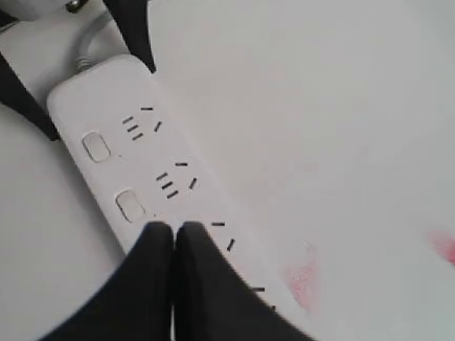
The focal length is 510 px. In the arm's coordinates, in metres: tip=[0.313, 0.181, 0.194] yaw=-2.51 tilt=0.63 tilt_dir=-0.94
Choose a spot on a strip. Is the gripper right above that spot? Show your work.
Strip: pixel (149, 164)
Where the gripper would land: (161, 286)
Offset right in the picture ~ -0.009 m
Offset up in the picture ~ 0.070 m
Picture right, in the arm's axes = (cos(yaw), sin(yaw)) = (cos(-2.51), sin(-2.51)) = (-0.807, -0.590)
Picture up, in the arm's axes = (-sin(yaw), cos(yaw)) = (0.590, -0.807)
Move = offset right * picture right + offset up * picture up = -0.009 * (-0.807, -0.590) + 0.070 * (0.590, -0.807) = (0.049, -0.051) m
Goal = tip + move = (0.313, 0.181) + (0.049, -0.051) = (0.362, 0.130) m
Length of the move = sqrt(0.049**2 + (-0.051)**2) = 0.071 m
Lined up (within 0.02 m)? 0.071 >= 0.02, so no
